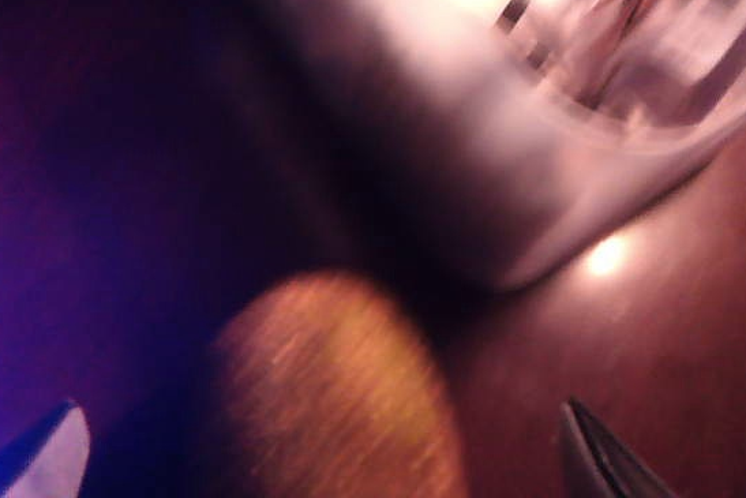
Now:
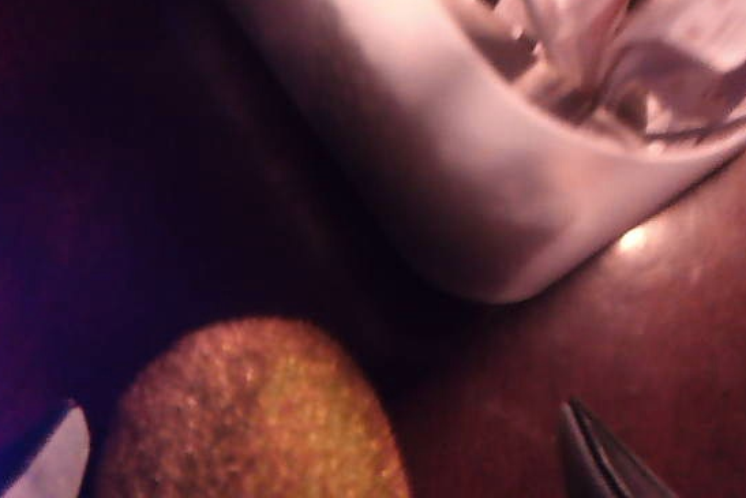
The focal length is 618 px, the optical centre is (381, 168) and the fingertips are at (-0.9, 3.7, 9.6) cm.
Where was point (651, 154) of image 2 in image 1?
[639, 147]
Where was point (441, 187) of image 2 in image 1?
[466, 176]
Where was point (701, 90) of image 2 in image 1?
[677, 101]
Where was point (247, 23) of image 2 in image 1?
[287, 41]
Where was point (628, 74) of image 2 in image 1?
[619, 85]
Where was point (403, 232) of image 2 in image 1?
[424, 222]
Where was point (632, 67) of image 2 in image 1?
[623, 79]
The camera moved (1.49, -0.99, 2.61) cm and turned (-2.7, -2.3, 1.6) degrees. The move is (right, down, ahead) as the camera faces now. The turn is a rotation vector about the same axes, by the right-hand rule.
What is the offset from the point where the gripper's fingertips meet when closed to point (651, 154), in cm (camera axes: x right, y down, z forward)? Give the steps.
In image 1: (639, 147)
Lens distortion: small
Corrected for the turn = (639, 147) rotated by (2.7, 2.3, -1.6) degrees = (668, 109)
Shift in y = 109 - 154 = -45 px
Pixels from centre = 109 - 168 = -59 px
Depth = (focal length * move down - pixels from centre * move ahead) / shift = (618 * (-0.99) - (-59) * 2.61) / (-45) = (-611.82 - (-153.99)) / (-45) = -457.83 / (-45) = 10.2 cm
Right of the camera = (x - centre x) * depth / focal length = (651 - 381) * 10.2 / 618 = 4.5 cm
Down from the camera = (y - centre y) * depth / focal length = (154 - 168) * 10.2 / 618 = -0.2 cm
From the fingertips = (right, down, depth) - fingertips = (4.5, -0.2, 10.2) - (-0.9, 3.7, 9.6) = (5.4, -3.9, 0.6) cm
Would closing now pinch that exact spot? no
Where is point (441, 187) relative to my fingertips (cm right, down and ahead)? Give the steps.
In image 1: (466, 176)
Lens distortion: small
Corrected for the turn = (466, 176) rotated by (2.7, 2.3, -1.6) degrees = (491, 144)
Shift in x = 491 - 441 = 50 px
Pixels from centre = 491 - 381 = 110 px
Depth = (focal length * move right - pixels from centre * move ahead) / shift = (618 * 1.49 - 110 * 2.61) / 50 = (920.82 - 287.1) / 50 = 633.72 / 50 = 12.7 cm
Right of the camera = (x - centre x) * depth / focal length = (441 - 381) * 12.7 / 618 = 1.2 cm
Down from the camera = (y - centre y) * depth / focal length = (187 - 168) * 12.7 / 618 = 0.4 cm
From the fingertips = (right, down, depth) - fingertips = (1.2, 0.4, 12.7) - (-0.9, 3.7, 9.6) = (2.1, -3.3, 3.1) cm
Would closing now pinch that exact spot? no
